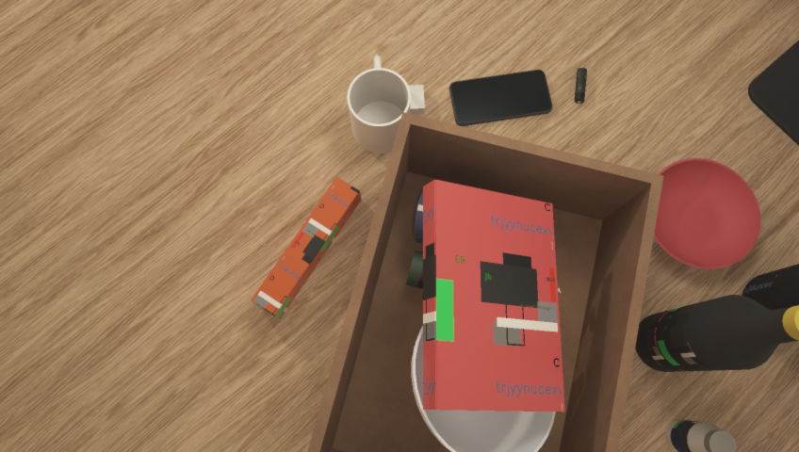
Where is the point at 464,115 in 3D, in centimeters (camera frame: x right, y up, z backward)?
(9.1, 15.7, -88.4)

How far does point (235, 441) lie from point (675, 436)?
544 mm

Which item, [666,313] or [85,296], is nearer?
[666,313]

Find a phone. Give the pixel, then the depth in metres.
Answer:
(500, 97), 0.891 metres

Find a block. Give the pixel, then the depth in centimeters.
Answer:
(416, 99), 87.7 centimeters

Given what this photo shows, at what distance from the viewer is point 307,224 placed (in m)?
0.807

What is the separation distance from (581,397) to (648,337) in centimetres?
11.6

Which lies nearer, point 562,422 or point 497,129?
point 562,422

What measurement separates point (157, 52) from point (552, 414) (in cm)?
73.2

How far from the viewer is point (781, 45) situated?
92.4cm

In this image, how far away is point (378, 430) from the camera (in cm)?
78.6

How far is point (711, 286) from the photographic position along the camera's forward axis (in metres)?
0.837

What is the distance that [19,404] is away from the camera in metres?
0.792

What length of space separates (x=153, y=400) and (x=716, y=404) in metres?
0.720

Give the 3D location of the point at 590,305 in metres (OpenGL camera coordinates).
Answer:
(0.247, -0.103, -0.808)

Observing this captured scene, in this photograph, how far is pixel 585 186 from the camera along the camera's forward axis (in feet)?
2.469

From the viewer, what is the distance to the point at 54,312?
821mm

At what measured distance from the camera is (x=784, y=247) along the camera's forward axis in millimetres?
851

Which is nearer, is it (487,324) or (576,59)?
(487,324)
